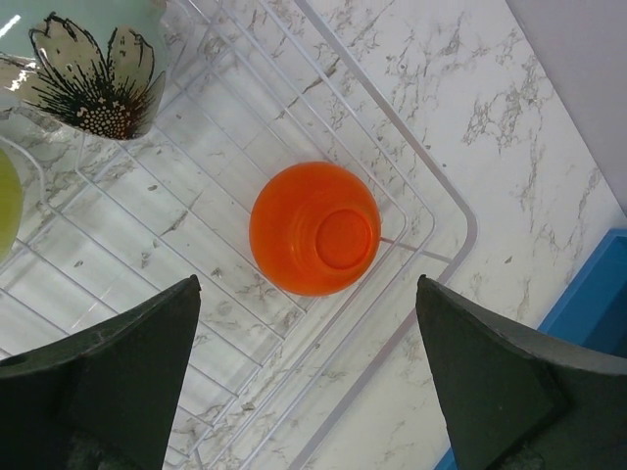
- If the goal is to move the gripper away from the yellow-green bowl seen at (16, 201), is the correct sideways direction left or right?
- Right.
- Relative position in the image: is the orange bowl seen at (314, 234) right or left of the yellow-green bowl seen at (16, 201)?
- Right.
